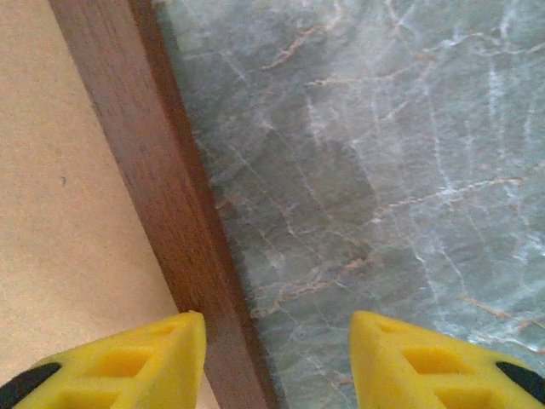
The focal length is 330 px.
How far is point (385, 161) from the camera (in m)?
0.093
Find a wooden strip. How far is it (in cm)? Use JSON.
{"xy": [114, 40], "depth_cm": 6.8}
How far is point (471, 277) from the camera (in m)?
0.109
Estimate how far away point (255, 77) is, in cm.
8.3
